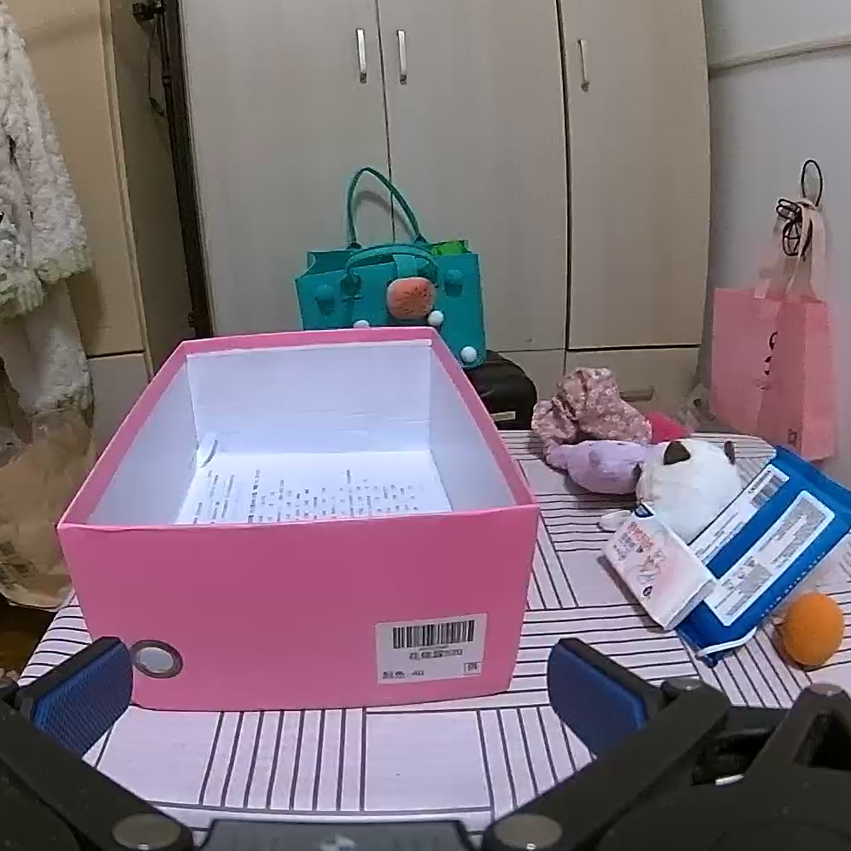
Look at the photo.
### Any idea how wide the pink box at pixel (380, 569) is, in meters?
0.192 m

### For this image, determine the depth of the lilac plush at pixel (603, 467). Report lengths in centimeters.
42.3 cm

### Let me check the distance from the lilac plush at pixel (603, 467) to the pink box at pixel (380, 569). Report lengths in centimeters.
24.2 cm

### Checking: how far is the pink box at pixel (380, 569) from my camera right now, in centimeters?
25.5 cm

